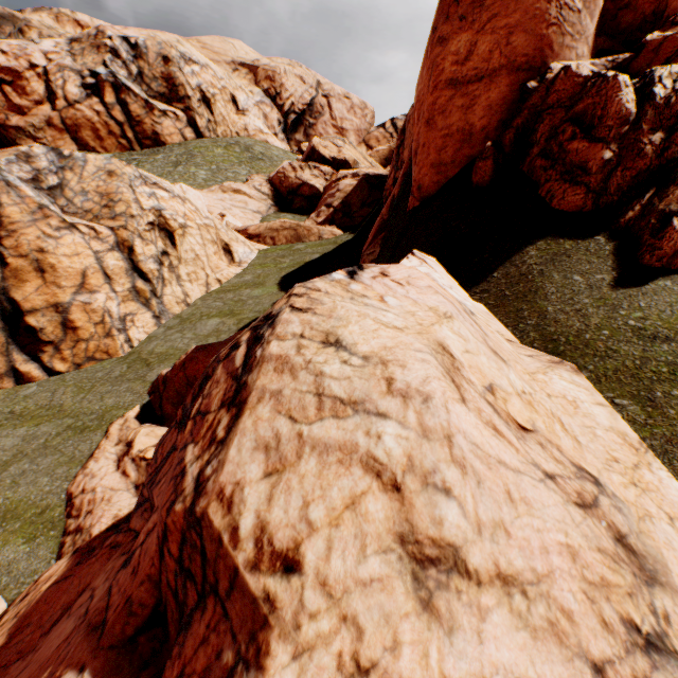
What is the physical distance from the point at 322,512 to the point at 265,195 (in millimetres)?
34917

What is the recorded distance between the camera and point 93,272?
1301 centimetres

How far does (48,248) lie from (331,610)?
1583 centimetres

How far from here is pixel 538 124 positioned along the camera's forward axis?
6.67 metres

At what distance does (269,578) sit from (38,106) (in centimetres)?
6160

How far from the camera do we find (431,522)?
188cm

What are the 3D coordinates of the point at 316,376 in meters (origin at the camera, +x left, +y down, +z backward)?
(0.16, 0.27, -2.41)

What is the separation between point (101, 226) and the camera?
13.5m

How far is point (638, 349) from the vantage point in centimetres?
403

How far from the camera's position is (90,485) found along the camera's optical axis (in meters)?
7.59

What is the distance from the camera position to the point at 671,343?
3996 mm

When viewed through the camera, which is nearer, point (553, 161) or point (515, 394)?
point (515, 394)

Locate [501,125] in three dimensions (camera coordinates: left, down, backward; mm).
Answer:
(-3674, -4824, -7660)

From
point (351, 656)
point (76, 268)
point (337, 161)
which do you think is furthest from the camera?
point (337, 161)

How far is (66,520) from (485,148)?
472 inches

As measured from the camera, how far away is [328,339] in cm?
269

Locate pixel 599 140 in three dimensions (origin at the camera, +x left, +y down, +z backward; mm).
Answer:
(-4306, -3289, -5613)

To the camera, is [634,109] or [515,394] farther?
[634,109]

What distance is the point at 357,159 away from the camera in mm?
36125

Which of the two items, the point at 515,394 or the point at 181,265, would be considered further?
the point at 181,265

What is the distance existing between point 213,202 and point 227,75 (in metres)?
46.3

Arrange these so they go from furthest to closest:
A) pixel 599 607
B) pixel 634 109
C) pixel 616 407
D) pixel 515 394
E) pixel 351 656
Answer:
pixel 634 109
pixel 616 407
pixel 515 394
pixel 599 607
pixel 351 656

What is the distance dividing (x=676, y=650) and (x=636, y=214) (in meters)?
5.67
